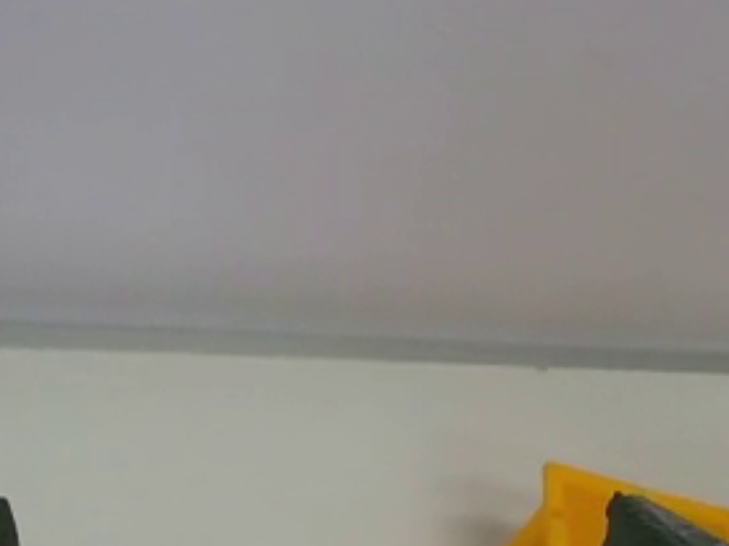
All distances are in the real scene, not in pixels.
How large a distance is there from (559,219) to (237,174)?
0.220 metres

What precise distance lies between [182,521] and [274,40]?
260mm

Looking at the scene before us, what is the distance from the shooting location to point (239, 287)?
2.164 feet

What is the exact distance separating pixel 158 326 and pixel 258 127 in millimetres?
157

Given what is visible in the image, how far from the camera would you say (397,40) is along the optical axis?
0.563 m

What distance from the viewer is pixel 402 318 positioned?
2.351 feet

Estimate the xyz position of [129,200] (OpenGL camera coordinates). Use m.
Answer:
(-0.135, 0.041, -0.591)

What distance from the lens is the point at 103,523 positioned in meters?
0.536

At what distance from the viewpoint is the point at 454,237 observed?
674mm

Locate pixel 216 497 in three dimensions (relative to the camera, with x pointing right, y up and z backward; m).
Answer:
(-0.084, -0.127, -0.570)

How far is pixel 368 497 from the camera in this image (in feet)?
1.982

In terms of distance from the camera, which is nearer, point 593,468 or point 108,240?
point 108,240

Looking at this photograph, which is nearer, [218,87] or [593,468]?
[218,87]

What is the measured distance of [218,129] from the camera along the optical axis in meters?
0.574

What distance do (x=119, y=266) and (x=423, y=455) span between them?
0.222 meters

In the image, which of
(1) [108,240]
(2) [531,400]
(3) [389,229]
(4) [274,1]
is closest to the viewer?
(4) [274,1]

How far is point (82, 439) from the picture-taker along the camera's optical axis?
57.1cm

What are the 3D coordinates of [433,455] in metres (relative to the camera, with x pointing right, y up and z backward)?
(0.043, -0.115, -0.645)

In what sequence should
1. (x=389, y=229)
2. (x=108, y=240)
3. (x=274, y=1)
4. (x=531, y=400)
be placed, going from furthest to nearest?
(x=531, y=400) → (x=389, y=229) → (x=108, y=240) → (x=274, y=1)

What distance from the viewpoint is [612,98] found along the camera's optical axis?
0.627 m

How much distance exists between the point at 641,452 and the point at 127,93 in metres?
0.414

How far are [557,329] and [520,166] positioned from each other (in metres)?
0.165
